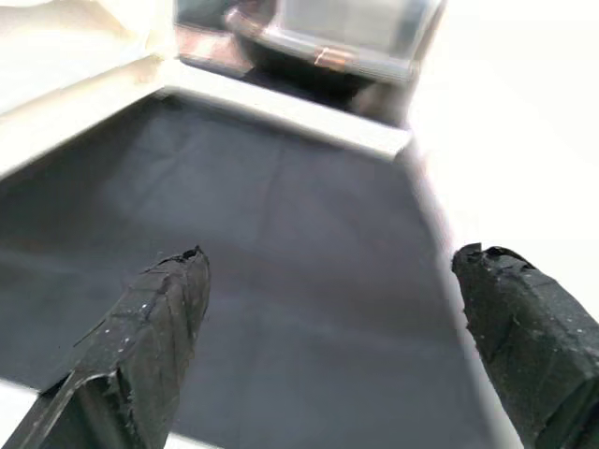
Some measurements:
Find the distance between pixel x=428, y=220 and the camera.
47.0 centimetres.
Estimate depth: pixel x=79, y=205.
34.4 centimetres.
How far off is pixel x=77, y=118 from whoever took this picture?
42.2 centimetres.
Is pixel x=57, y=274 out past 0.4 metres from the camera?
No.
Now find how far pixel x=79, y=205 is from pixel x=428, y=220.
38.0 centimetres.
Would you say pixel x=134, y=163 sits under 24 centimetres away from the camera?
No.
